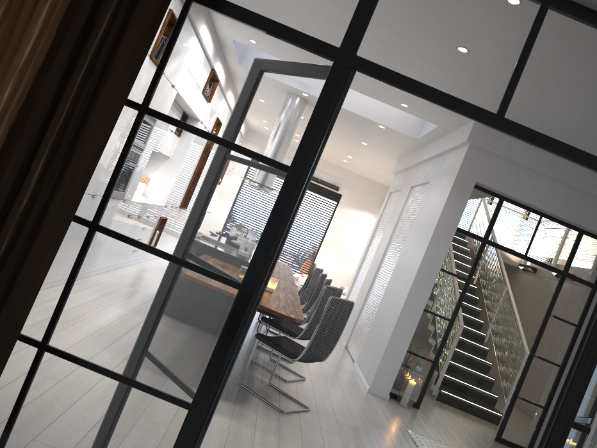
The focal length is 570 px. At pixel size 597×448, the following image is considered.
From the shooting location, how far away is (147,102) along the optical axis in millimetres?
2283

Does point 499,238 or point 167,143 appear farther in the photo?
point 499,238

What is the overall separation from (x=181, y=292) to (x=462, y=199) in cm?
489

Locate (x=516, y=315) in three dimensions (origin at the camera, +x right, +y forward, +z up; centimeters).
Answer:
(325, 853, -136)

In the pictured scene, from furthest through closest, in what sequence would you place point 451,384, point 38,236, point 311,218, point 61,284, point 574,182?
point 311,218 → point 451,384 → point 574,182 → point 61,284 → point 38,236

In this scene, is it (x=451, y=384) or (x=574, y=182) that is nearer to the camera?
(x=574, y=182)

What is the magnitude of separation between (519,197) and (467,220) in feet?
2.06

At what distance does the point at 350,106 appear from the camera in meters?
8.50

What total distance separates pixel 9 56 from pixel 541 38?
6.74ft

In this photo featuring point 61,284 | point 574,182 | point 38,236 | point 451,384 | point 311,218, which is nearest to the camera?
point 38,236

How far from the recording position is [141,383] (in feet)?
7.51

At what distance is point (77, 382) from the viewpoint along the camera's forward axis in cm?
228

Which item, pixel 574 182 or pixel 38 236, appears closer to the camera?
pixel 38 236

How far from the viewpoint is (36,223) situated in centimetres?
195

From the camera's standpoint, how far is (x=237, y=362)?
18.0ft

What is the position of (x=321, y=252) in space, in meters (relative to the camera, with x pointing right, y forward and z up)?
(0.59, 14.88, -0.74)

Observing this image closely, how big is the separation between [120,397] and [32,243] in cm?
76

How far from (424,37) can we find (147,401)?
186 cm

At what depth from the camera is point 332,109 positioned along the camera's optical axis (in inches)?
90.5

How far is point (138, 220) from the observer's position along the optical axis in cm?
229

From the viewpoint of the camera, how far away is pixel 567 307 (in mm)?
6780

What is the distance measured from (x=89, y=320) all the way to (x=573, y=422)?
2.00 m

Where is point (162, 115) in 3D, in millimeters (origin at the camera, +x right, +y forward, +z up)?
(-551, 2287, 441)
